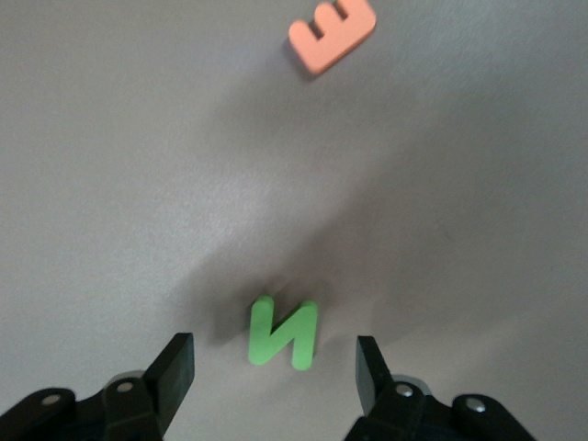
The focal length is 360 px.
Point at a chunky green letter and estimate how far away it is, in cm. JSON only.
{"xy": [268, 340], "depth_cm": 16.3}
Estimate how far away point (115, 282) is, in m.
0.169
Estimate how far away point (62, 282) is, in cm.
17.0
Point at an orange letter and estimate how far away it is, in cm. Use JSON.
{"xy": [345, 32], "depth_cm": 13.9}
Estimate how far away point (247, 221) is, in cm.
16.1
